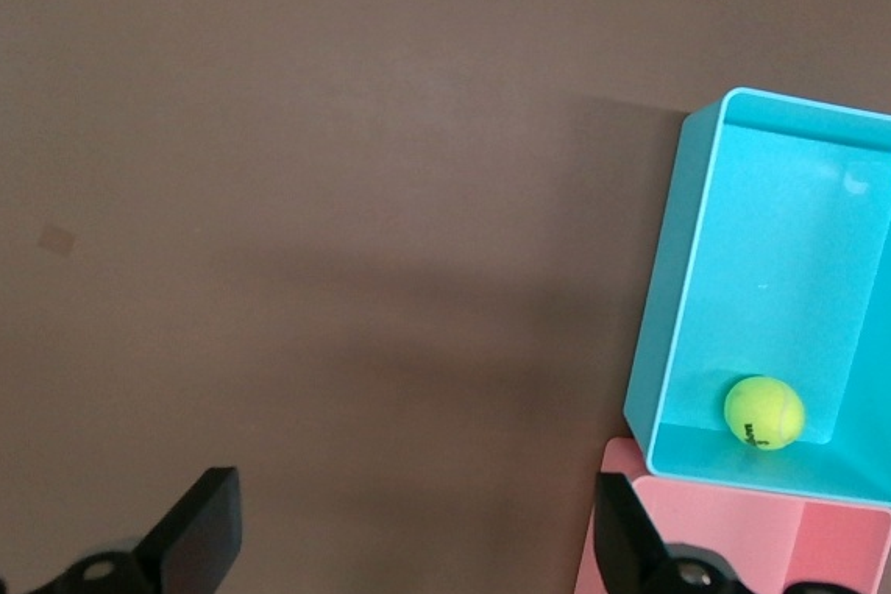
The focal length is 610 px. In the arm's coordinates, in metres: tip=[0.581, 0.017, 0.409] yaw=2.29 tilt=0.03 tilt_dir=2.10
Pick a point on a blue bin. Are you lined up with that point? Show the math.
Blue bin: at (662, 342)
Spot straight below the gripper: (433, 278)
Offset right in the image ≈ 0.196 m
Offset up in the image ≈ -0.049 m
Image right, in the arm's axes = (cos(yaw), sin(yaw)) = (cos(2.29), sin(2.29)) = (-0.659, 0.752)
Image up, in the arm's axes = (-sin(yaw), cos(yaw)) = (-0.752, -0.659)
Move = offset right × image right + offset up × image up = 0.196 × (-0.659, 0.752) + (-0.049) × (-0.752, -0.659) = (-0.092, 0.180) m
Target = tip + move = (0.581, 0.017) + (-0.092, 0.180) = (0.489, 0.197) m
Length of the move = √((-0.092)² + 0.180²) = 0.202 m
Lined up (within 0.02 m)? 0.202 ≥ 0.02, so no
